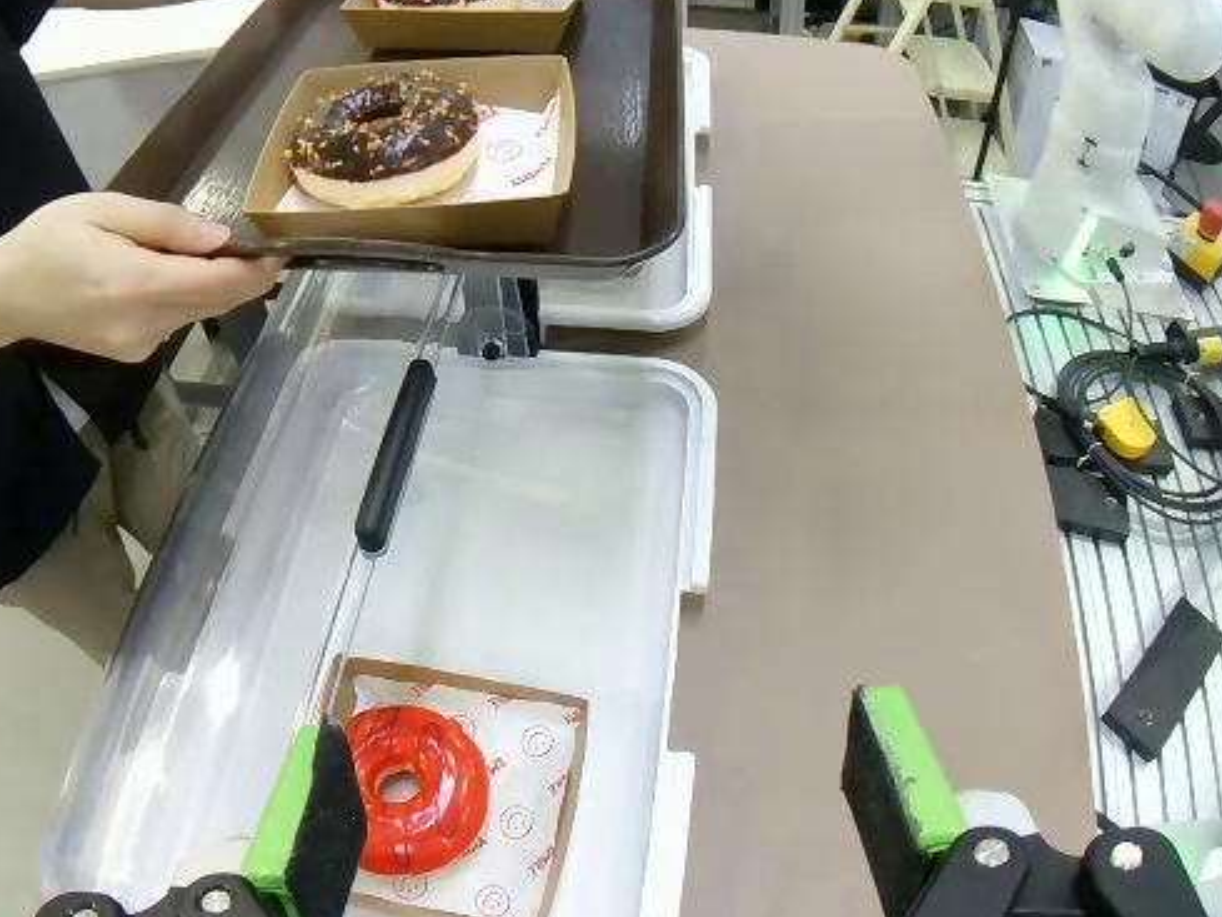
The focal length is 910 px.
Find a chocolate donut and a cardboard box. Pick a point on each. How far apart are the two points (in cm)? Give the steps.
Chocolate donut: pixel (388, 141), depth ≈ 42.2 cm
Cardboard box: pixel (523, 83), depth ≈ 46.9 cm
Gap in the image plane ≈ 8.3 cm
Depth gap = 46.9 − 42.2 = 4.7 cm
Total distance = √(gap in the image plane² + depth gap²) = √(8.3² + 4.7²) = 9.5 cm
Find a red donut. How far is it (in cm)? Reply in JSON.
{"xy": [416, 835], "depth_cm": 41.8}
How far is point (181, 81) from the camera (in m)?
1.19
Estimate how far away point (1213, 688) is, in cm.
58.9
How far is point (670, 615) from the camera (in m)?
0.51
